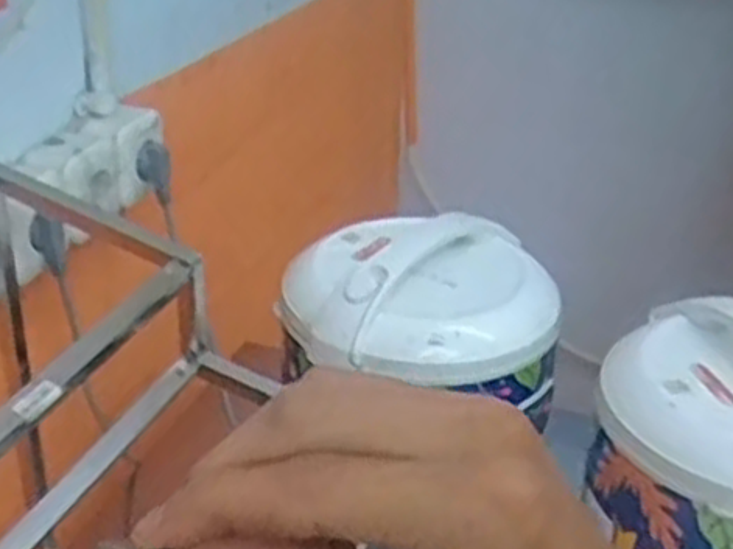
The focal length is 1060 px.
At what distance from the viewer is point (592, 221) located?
2.079 meters

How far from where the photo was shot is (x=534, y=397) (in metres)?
0.947

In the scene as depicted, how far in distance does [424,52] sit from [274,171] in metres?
0.534

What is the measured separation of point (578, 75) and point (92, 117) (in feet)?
3.620

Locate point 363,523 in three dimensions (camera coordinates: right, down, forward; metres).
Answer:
(-0.001, 0.058, 0.246)

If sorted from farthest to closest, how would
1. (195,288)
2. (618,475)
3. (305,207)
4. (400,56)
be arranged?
(400,56), (305,207), (618,475), (195,288)

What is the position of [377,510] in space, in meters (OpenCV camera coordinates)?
(0.002, 0.055, 0.246)

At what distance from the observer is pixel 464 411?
0.265 meters

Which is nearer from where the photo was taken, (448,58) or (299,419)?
(299,419)

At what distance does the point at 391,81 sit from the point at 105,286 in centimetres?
91.3

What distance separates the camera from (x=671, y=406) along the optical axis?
801mm

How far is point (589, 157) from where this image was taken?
1981 mm

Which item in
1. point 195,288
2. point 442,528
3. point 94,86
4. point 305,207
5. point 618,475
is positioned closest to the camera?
point 442,528

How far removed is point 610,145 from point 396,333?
3.868 ft

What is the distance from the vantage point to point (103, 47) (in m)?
0.997

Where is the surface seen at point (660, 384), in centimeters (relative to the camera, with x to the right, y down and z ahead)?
(22.4, 8.4, 81.8)

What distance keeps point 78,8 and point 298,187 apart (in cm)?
67.7

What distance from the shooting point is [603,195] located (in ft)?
6.691

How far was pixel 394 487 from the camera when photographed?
246 millimetres

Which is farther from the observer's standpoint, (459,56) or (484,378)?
(459,56)

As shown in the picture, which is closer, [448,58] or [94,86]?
[94,86]

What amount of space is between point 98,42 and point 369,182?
0.868 metres

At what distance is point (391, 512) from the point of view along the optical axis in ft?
0.806
